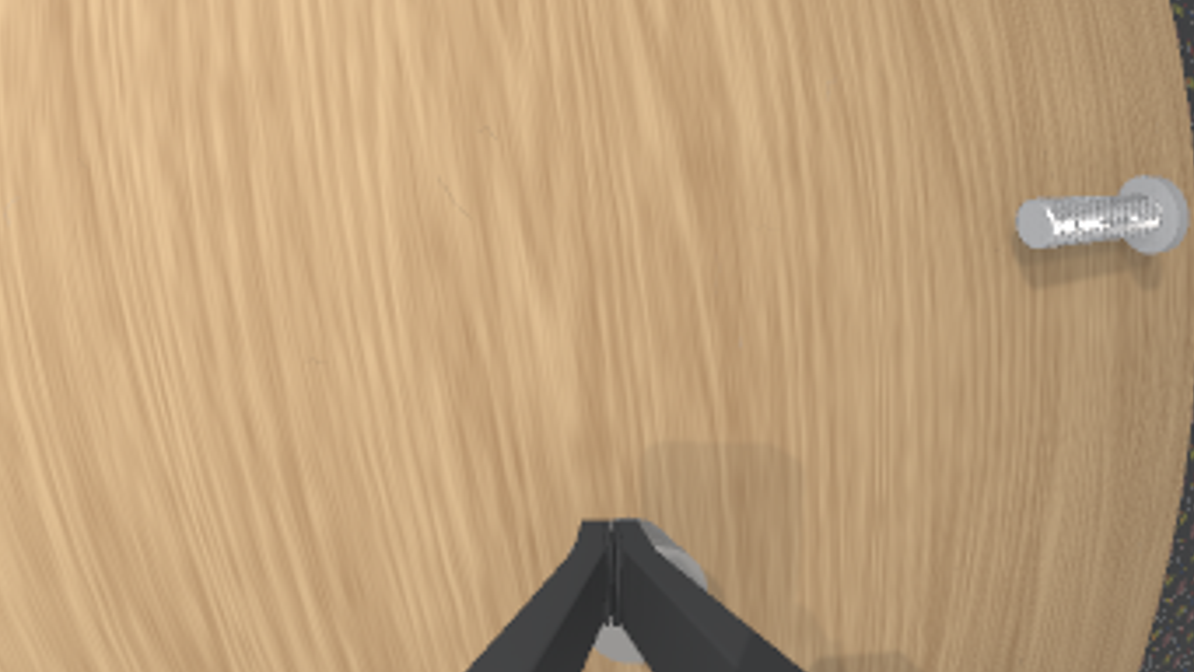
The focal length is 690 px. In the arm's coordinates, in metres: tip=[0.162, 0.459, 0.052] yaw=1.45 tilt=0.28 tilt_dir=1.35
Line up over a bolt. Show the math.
Bolt: at (1108, 218)
Where the gripper would land: (549, 484)
Offset right in the image ≈ 0.230 m
Offset up in the image ≈ 0.099 m
Image right, in the arm's axes = (cos(yaw), sin(yaw)) = (cos(1.45), sin(1.45)) = (0.121, 0.993)
Image up, in the arm's axes = (-sin(yaw), cos(yaw)) = (-0.993, 0.121)
Move = offset right × image right + offset up × image up = 0.230 × (0.121, 0.993) + 0.099 × (-0.993, 0.121) = (-0.070, 0.240) m
Goal = tip + move = (0.162, 0.459) + (-0.070, 0.240) = (0.092, 0.699) m
Length of the move = √((-0.070)² + 0.240²) = 0.250 m
Lined up before the move (within 0.02 m)? 0.250 ≥ 0.02, so no
